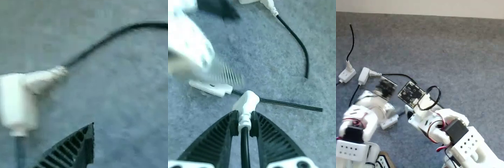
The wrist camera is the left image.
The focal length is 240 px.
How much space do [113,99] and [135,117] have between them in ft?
0.093

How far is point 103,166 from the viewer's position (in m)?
0.208

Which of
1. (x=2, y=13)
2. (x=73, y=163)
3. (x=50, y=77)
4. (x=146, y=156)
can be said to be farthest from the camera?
(x=2, y=13)

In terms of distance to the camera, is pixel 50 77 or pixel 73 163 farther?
pixel 50 77

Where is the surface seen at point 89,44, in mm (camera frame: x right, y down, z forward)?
(6, -43, 273)

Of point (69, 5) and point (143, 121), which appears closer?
point (143, 121)

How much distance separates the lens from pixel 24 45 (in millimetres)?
311

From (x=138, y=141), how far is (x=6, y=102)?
130mm

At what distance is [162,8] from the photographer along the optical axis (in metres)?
0.256

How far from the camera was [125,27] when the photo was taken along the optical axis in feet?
0.866

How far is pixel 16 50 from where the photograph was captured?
0.312 metres

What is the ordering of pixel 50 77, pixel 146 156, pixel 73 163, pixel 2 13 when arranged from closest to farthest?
pixel 73 163 < pixel 146 156 < pixel 50 77 < pixel 2 13

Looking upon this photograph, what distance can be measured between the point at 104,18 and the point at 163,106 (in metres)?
0.126

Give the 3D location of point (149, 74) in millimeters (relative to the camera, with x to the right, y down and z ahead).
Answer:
(61, -9, 228)

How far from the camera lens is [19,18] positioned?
33.6 centimetres

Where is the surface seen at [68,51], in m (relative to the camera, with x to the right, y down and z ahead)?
(-0.017, -0.036, 0.280)

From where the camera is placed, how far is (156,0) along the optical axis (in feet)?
0.865

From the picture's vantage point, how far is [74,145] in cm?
11.7

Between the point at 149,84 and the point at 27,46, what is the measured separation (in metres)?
0.160

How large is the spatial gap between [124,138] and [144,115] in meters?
0.028

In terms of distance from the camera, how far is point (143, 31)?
0.829 ft

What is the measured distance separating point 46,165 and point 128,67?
0.530 feet

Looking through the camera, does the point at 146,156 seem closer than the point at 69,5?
Yes
